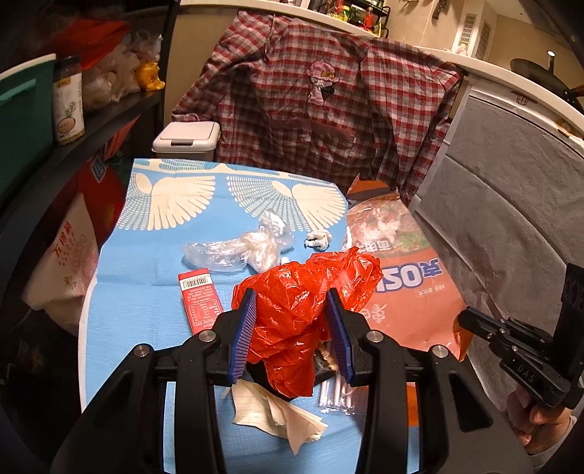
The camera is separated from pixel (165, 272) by 27 cm.
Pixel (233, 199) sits 42 cm from the camera.
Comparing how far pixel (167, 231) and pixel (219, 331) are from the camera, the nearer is pixel (219, 331).
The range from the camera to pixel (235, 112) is 69 cm.
